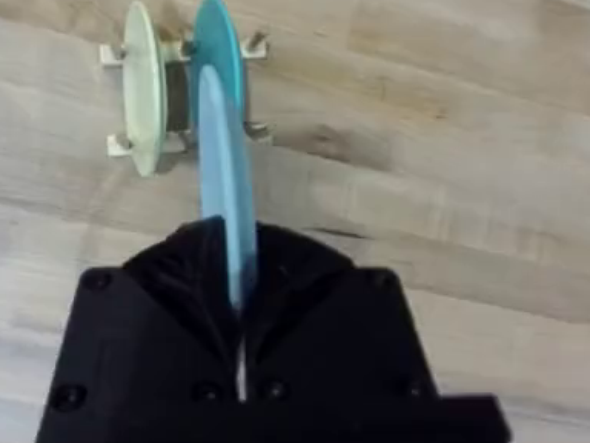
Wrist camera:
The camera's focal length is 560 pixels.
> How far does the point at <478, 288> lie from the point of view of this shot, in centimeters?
51 centimeters.
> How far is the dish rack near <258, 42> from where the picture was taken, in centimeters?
42 centimeters.
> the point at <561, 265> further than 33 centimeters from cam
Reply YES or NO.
YES.
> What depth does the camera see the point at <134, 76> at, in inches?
15 inches.
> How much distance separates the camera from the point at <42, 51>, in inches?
16 inches.
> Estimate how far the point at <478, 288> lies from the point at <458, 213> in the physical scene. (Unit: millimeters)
69 millimeters.
